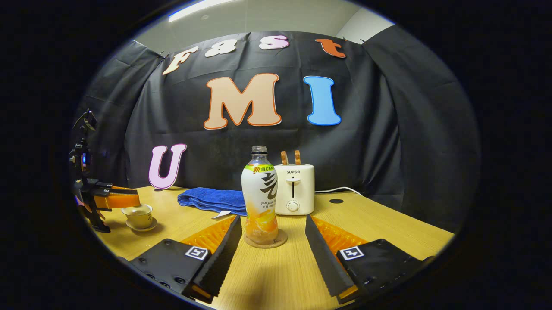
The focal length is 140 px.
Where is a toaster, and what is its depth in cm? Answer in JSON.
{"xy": [296, 175], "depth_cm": 37.9}
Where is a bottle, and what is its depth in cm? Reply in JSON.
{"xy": [259, 178], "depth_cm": 21.8}
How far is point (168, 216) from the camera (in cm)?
29.7
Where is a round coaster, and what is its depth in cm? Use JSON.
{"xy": [280, 239], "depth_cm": 25.0}
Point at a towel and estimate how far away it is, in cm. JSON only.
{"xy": [209, 199], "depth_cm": 46.1}
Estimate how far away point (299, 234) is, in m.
0.281
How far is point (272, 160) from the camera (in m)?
0.698
